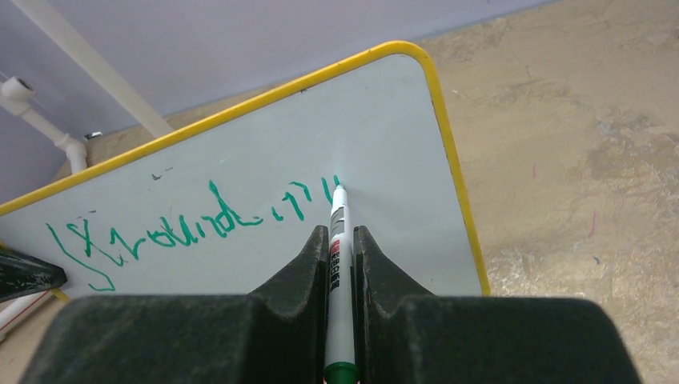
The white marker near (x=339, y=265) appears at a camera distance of 119 mm.
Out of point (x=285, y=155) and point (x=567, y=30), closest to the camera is point (x=285, y=155).
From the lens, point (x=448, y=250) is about 223 mm away.
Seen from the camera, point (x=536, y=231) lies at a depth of 307 mm.
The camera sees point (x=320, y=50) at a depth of 618 mm.
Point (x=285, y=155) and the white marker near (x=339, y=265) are 99 mm apart.
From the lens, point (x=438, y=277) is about 231 mm away.
